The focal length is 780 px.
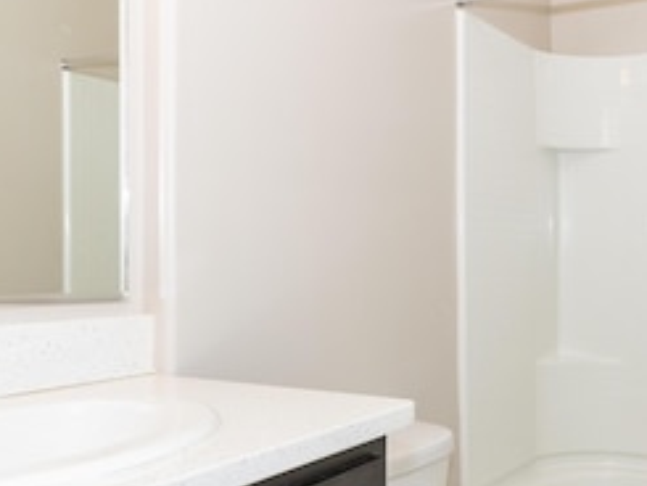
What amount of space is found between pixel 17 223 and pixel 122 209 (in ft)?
0.51

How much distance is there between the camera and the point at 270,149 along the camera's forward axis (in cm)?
155

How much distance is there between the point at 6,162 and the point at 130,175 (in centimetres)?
18

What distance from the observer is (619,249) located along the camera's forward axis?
2604 mm

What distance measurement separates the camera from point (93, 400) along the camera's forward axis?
1.09 m

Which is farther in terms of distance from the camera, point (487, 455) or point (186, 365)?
point (487, 455)

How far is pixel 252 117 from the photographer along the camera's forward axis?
152cm

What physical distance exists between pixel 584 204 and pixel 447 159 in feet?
2.59

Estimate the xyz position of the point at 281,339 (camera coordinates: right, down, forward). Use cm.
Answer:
(-7, 19, 156)

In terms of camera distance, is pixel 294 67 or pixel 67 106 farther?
pixel 294 67

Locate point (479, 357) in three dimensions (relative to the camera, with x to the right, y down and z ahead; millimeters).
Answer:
(459, 337, 2222)

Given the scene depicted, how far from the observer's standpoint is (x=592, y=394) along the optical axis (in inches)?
101

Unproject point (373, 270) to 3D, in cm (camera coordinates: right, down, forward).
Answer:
(12, 7, 182)

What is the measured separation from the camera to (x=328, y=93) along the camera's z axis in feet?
5.59

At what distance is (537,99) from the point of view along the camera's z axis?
2658 mm

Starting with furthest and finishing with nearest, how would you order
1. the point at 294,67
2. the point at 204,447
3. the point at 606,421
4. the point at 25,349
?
the point at 606,421 → the point at 294,67 → the point at 25,349 → the point at 204,447

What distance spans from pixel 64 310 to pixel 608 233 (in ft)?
6.35

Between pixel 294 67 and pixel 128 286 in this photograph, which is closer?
pixel 128 286

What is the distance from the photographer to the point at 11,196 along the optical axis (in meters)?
1.29

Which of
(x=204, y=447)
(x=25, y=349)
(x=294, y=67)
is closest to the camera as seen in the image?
(x=204, y=447)

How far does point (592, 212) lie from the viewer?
105 inches

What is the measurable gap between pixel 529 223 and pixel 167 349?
155cm

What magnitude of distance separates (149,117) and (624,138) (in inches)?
71.0
